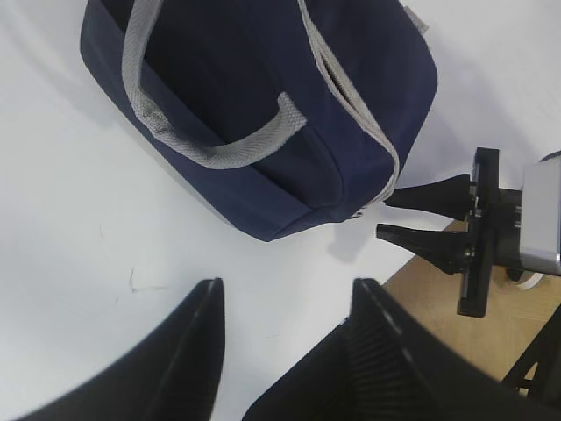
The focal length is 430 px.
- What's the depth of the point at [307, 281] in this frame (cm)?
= 43.5
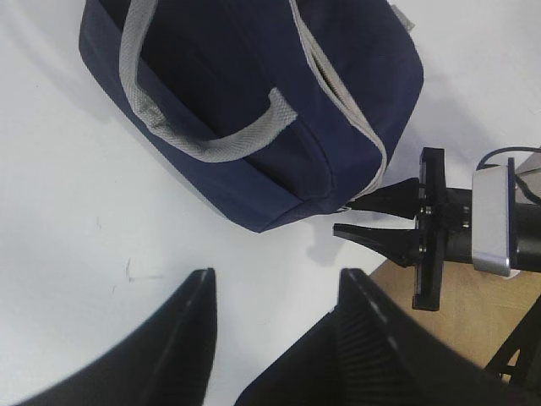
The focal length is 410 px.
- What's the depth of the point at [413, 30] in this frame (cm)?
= 53.1
